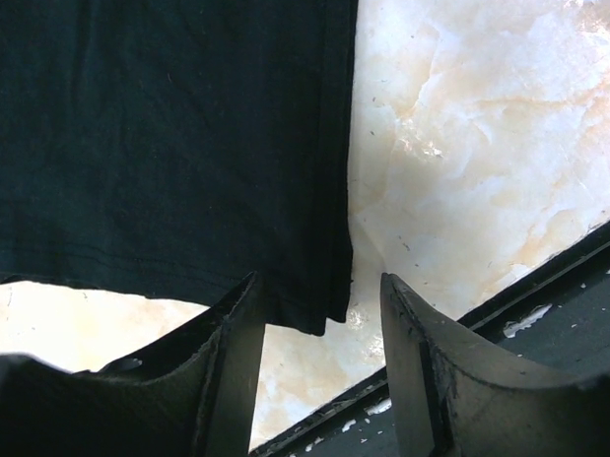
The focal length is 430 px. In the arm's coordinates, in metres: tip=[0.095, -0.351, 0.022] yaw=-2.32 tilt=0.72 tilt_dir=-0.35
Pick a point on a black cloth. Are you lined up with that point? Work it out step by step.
Black cloth: at (139, 165)
Going straight down, the gripper lands at: (329, 278)
Offset right in the image ~ -0.079 m
Offset up in the image ~ 0.038 m
Image right, in the arm's axes = (cos(yaw), sin(yaw)) = (cos(-2.32), sin(-2.32)) = (-0.681, -0.732)
Image up, in the arm's axes = (-sin(yaw), cos(yaw)) = (0.732, -0.681)
Move = offset right * image right + offset up * image up = -0.079 * (-0.681, -0.732) + 0.038 * (0.732, -0.681) = (0.082, 0.032) m
Goal = tip + move = (0.095, -0.351) + (0.082, 0.032) = (0.177, -0.319) m
Distance to move = sqrt(0.082**2 + 0.032**2) = 0.088 m
Lined up (within 0.02 m)? 0.088 >= 0.02, so no
